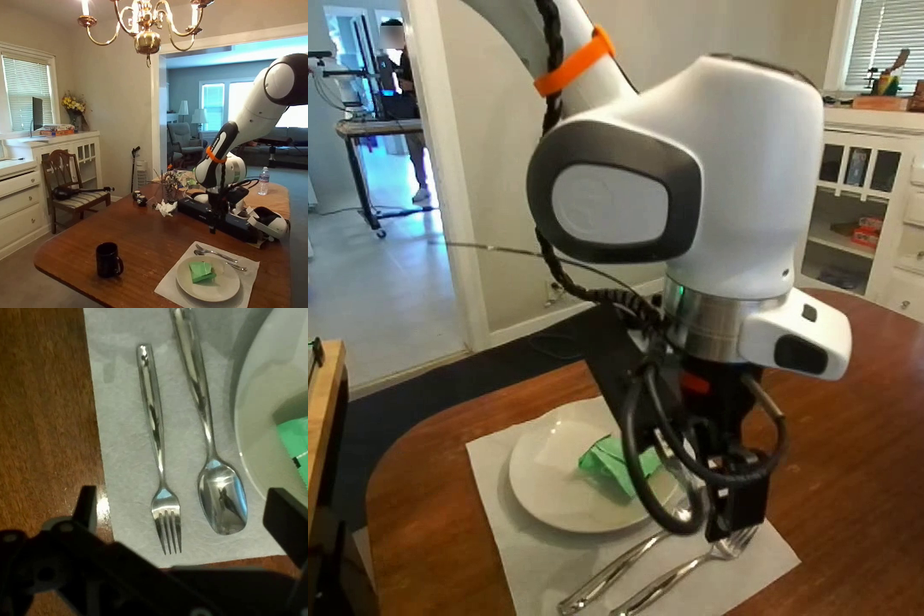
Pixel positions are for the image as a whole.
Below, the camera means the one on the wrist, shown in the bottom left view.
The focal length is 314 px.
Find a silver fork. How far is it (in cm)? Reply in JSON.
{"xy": [152, 402], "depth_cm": 26.0}
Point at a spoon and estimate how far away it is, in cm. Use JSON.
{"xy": [221, 496], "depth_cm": 27.0}
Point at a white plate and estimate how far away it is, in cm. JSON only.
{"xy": [257, 432], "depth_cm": 25.0}
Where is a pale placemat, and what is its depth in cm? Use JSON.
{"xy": [122, 458], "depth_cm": 27.6}
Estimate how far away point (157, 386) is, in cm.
25.9
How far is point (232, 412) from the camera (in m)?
0.262
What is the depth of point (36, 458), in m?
0.277
